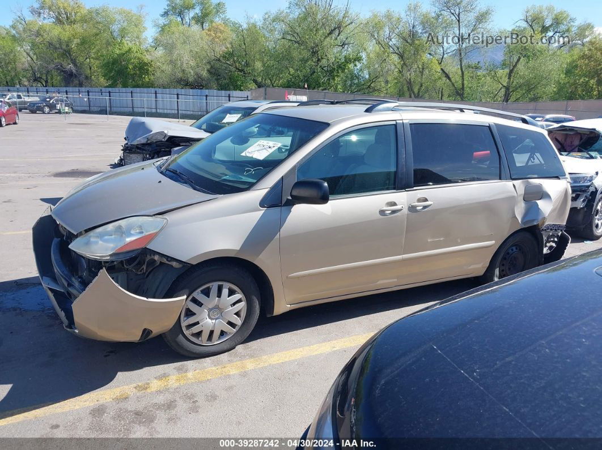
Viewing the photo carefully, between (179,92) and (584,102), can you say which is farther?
(179,92)

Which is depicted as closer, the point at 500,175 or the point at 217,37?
the point at 500,175

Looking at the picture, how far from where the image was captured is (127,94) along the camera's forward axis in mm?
44125

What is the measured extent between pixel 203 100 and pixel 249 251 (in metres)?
38.5

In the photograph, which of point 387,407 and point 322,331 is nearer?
point 387,407

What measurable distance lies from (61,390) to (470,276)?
3.59 metres

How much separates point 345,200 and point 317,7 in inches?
1724

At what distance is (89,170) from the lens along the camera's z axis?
39.0ft

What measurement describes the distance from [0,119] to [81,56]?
4815 centimetres

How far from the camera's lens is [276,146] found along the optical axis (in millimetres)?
4027

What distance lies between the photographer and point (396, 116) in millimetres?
4176

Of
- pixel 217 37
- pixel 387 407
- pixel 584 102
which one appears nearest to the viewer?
pixel 387 407

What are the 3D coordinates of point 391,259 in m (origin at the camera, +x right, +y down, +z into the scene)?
(0.76, 0.29, 4.09)

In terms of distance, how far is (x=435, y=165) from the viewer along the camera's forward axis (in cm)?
428

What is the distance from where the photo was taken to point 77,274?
353cm

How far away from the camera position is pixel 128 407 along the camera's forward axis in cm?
301

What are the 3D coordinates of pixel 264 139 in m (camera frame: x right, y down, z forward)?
(-0.32, -0.74, 4.24)

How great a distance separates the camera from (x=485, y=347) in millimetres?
1928

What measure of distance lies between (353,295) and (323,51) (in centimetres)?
4396

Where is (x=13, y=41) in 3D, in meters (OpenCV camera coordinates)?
(-39.73, -25.37, 67.88)

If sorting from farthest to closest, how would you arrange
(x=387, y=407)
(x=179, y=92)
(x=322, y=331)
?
(x=179, y=92) > (x=322, y=331) > (x=387, y=407)

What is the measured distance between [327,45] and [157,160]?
141 feet

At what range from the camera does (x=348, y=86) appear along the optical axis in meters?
46.9
